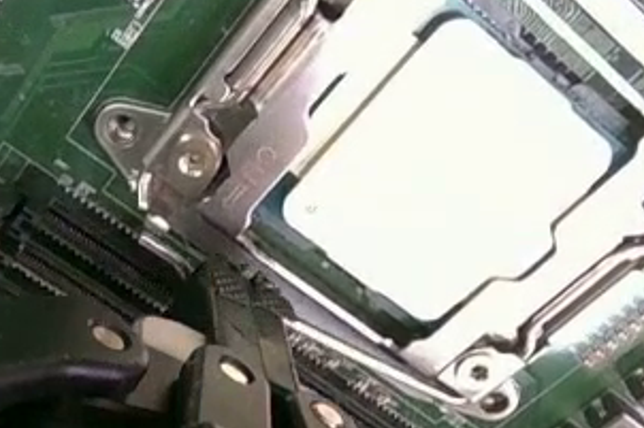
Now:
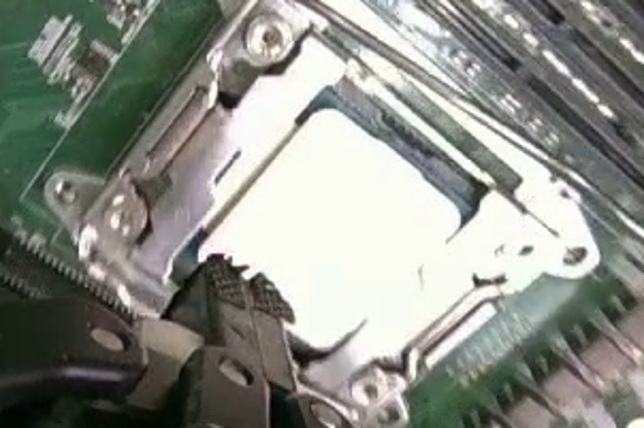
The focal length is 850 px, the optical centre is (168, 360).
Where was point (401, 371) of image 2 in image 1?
[517, 349]
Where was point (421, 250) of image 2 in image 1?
[557, 200]
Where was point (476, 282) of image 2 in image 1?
[619, 240]
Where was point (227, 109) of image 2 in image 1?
[328, 21]
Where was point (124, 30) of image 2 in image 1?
out of view
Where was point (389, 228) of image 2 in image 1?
[521, 173]
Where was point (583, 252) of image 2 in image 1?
out of view
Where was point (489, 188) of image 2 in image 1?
out of view
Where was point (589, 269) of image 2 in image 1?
out of view
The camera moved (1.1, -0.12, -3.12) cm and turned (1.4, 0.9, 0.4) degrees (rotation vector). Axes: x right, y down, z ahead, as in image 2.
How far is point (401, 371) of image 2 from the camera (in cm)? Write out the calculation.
In image 1: (517, 349)
Lens distortion: small
Corrected for the turn = (517, 349) rotated by (-1.4, -0.9, -0.4) degrees = (501, 367)
Parallax in x = 501 − 401 = 100 px
Pixels from centre = 501 − 168 = 333 px
Depth = (focal length × move right − pixels from centre × move ahead) ÷ parallax = (850 × 1.1 − 333 × (-3.12)) ÷ 100 = (935 − (-1038.96)) ÷ 100 = 1973.96 ÷ 100 = 19.7 cm
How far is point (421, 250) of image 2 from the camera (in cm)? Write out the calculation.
In image 1: (557, 200)
Lens distortion: small
Corrected for the turn = (557, 200) rotated by (-1.4, -0.9, -0.4) degrees = (538, 220)
Parallax in x = 538 − 421 = 117 px
Pixels from centre = 538 − 168 = 370 px
Depth = (focal length × move right − pixels from centre × move ahead) ÷ parallax = (850 × 1.1 − 370 × (-3.12)) ÷ 117 = (935 − (-1154.4)) ÷ 117 = 2089.4 ÷ 117 = 17.9 cm
